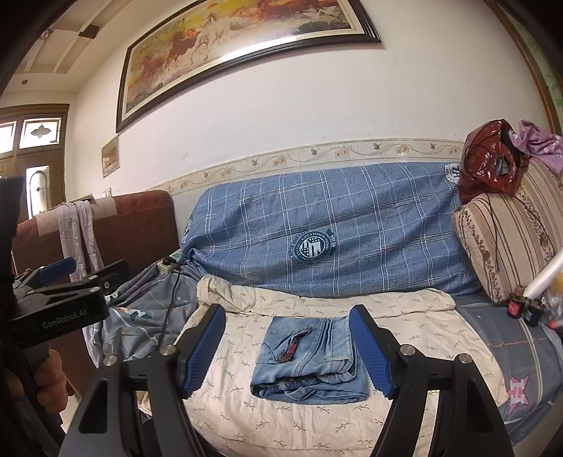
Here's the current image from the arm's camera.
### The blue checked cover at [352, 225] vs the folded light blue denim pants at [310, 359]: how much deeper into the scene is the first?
Depth-wise, the blue checked cover at [352, 225] exceeds the folded light blue denim pants at [310, 359] by 34.7 centimetres.

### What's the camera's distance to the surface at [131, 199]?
The surface at [131, 199] lies at roughly 89.7 centimetres from the camera.

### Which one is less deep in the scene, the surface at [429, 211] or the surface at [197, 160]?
For the surface at [429, 211] versus the surface at [197, 160], closer to the camera is the surface at [429, 211].

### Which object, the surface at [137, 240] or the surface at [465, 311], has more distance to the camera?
For the surface at [137, 240] versus the surface at [465, 311], the deeper object is the surface at [137, 240].

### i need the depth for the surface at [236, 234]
The range from the camera to the surface at [236, 234] is 82.9 centimetres.

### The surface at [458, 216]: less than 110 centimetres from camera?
Yes

